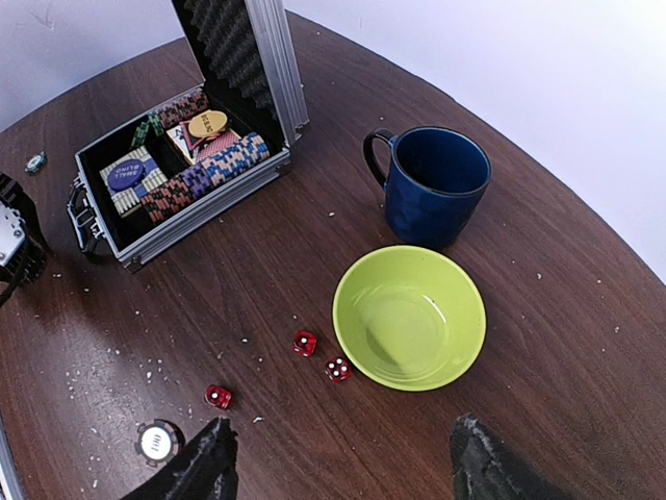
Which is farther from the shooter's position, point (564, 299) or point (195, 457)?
point (564, 299)

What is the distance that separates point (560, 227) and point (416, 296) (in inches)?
8.66

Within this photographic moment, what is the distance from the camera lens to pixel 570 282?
12.59 inches

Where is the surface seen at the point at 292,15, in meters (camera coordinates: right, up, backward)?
(-0.102, 0.525, -0.677)

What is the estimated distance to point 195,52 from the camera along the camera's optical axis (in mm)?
387

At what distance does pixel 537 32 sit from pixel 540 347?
35.9 cm

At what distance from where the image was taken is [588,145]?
0.349 m

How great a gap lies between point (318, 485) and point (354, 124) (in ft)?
1.322

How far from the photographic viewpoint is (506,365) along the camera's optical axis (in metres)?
0.273

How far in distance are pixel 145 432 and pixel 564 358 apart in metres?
0.373

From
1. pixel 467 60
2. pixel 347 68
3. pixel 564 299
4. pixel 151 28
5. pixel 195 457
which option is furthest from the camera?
pixel 151 28

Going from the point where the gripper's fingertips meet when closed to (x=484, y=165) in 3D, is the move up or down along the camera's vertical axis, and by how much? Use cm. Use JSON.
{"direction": "up", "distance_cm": 12.7}

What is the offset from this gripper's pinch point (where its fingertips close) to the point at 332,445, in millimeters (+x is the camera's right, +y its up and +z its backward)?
(-6, -93, -144)

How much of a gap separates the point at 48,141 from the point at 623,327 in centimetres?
84.5

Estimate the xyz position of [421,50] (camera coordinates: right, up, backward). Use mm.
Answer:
(133, 311, -490)

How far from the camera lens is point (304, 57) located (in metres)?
0.545

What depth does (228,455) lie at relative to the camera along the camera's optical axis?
84mm

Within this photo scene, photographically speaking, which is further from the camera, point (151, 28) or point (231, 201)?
point (151, 28)

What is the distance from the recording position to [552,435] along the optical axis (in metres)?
0.235

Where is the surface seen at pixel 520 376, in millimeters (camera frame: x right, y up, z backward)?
(160, -113, -266)

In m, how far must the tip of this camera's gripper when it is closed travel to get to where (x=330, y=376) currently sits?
0.177

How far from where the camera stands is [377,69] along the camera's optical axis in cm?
52.9

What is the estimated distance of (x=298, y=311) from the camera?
29.6 centimetres

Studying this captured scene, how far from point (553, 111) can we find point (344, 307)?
0.362 m

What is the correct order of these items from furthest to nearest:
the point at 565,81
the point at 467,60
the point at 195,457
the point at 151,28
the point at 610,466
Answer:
1. the point at 151,28
2. the point at 467,60
3. the point at 565,81
4. the point at 610,466
5. the point at 195,457

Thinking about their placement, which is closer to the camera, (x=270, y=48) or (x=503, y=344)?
(x=270, y=48)

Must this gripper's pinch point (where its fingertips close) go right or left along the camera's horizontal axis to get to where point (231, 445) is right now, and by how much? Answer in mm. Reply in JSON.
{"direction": "left", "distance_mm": 33}
